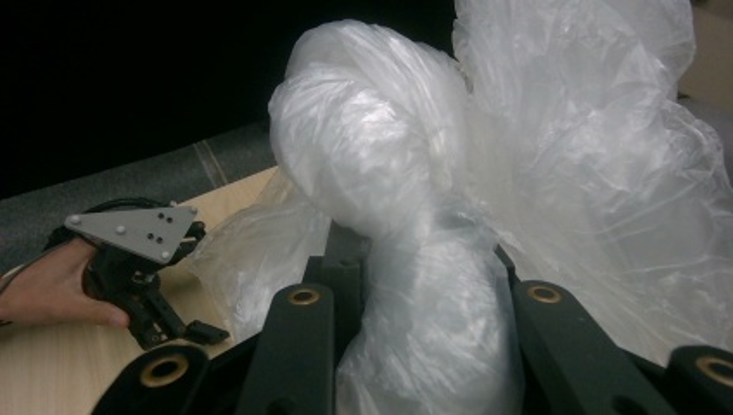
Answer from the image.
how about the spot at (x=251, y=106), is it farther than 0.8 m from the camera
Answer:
yes
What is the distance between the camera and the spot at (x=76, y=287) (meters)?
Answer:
0.319
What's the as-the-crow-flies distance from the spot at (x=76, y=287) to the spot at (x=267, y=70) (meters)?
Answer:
1.026
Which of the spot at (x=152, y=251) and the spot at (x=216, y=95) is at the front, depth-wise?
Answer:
spot at (x=152, y=251)
